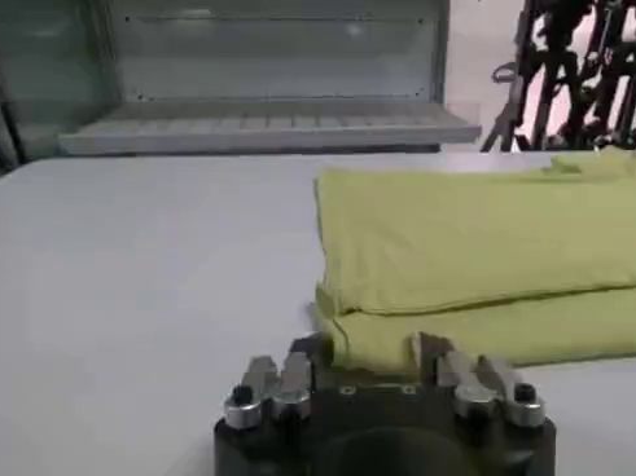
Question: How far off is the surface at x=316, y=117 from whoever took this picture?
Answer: Roughly 104.5 cm.

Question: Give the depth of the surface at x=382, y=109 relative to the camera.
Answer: It's 112.3 cm away.

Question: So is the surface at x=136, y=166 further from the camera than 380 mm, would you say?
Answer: Yes.

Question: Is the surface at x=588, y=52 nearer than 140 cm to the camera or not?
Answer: Yes.

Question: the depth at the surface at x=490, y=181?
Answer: About 45.2 cm from the camera.

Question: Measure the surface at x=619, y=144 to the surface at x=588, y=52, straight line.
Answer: My estimate is 33.5 cm.

